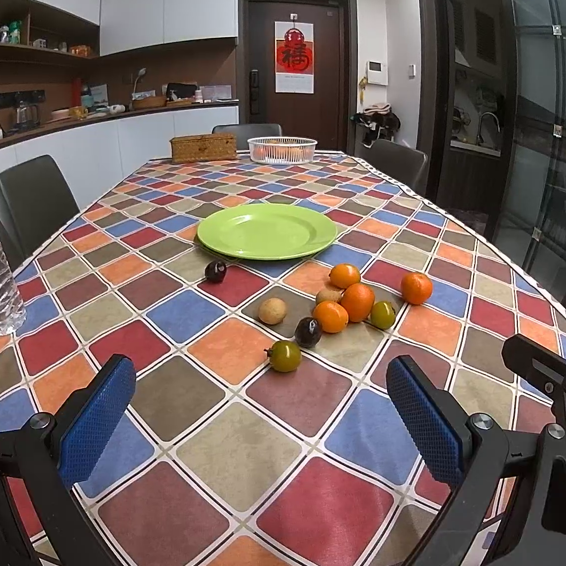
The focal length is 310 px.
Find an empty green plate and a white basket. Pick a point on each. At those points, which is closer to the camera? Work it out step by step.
Empty green plate: pixel (267, 231), depth ≈ 50.6 cm
White basket: pixel (282, 149), depth ≈ 101.3 cm
Compare the depths: 50.6 < 101.3
Closer to the camera: empty green plate
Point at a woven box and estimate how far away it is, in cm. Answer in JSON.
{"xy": [203, 147], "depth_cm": 108.9}
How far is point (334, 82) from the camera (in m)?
2.252
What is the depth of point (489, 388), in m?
0.214
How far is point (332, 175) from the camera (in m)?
0.902
